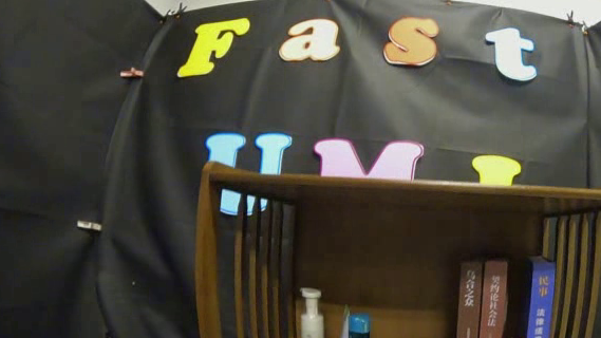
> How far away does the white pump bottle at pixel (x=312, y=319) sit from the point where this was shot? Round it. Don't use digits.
Twenty-two inches.
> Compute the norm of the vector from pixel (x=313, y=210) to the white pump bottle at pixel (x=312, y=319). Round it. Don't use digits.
Ten inches.
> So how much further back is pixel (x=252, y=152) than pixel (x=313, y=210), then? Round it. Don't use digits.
Eighteen inches.
